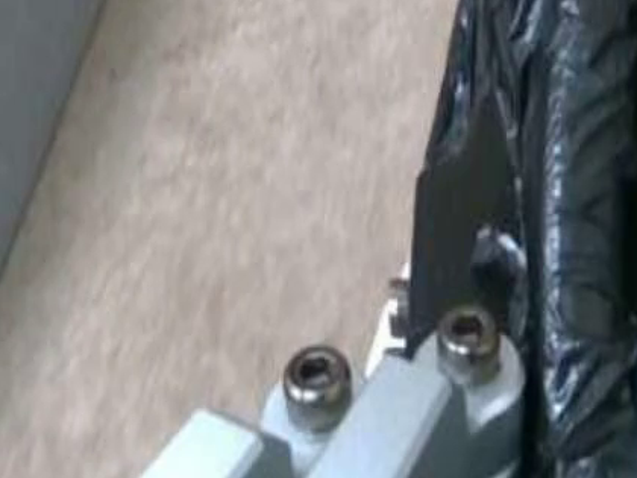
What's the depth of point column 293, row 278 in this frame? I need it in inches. Around 19.7 inches
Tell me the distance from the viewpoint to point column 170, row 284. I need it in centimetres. Around 53.2 centimetres
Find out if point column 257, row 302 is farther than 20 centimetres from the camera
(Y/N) Y
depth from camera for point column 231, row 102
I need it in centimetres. Around 58.6 centimetres
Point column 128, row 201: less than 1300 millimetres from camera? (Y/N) Y
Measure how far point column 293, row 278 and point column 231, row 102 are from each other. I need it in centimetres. Around 14.0 centimetres
